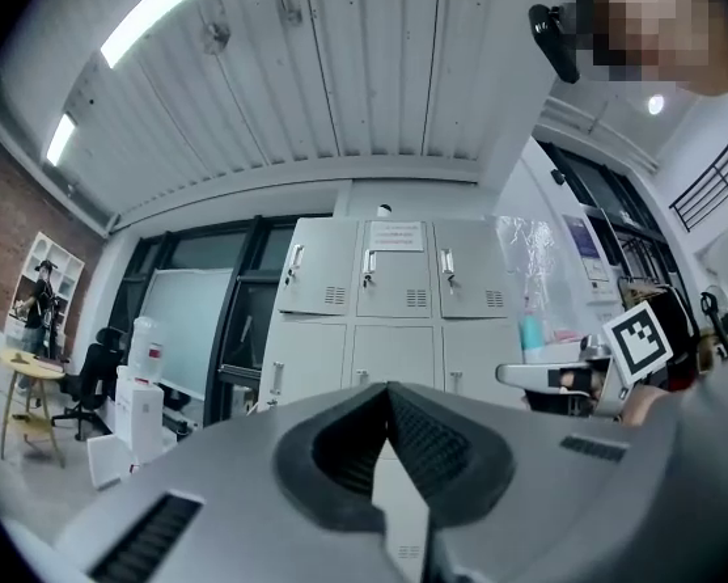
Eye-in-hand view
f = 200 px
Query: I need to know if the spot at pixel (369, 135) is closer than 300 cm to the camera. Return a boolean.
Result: True
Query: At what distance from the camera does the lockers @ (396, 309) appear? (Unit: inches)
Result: 26.1 in
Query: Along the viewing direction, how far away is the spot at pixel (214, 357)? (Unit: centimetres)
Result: 135.7 cm
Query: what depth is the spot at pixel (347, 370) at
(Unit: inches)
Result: 23.9 in
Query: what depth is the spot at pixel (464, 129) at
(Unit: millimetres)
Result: 1179 mm
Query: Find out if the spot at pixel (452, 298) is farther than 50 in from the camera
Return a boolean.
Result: False
